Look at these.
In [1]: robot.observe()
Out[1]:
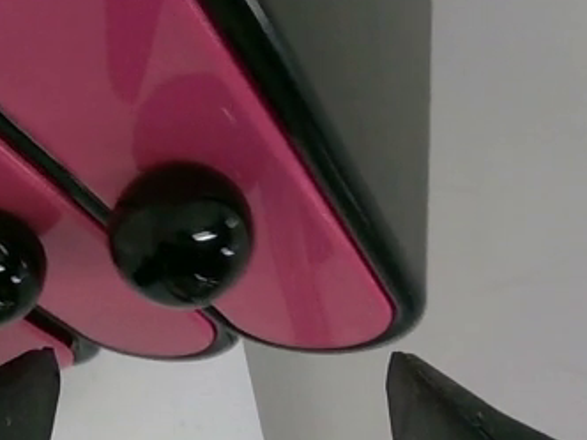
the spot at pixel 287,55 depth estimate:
12.5 centimeters
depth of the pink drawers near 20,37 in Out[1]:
11.8 centimeters
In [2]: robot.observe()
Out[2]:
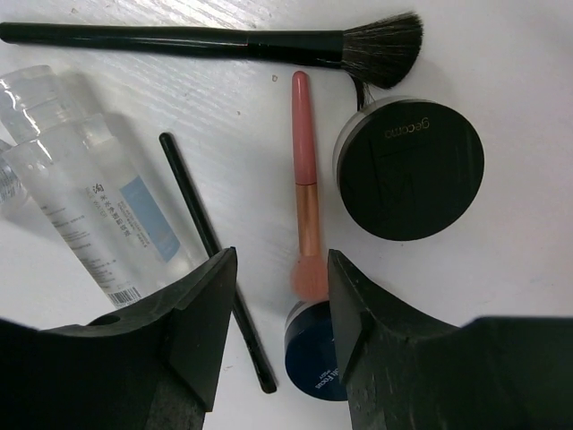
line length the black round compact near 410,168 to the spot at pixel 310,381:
13.2 centimeters
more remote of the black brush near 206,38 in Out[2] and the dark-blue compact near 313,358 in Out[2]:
the dark-blue compact
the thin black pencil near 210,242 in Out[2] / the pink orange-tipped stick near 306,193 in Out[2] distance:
5.8 centimeters
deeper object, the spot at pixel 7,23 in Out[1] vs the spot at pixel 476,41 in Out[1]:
the spot at pixel 476,41 in Out[1]
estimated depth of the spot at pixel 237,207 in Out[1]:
14.3 centimeters
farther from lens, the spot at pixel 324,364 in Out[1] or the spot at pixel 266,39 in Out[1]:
the spot at pixel 324,364 in Out[1]
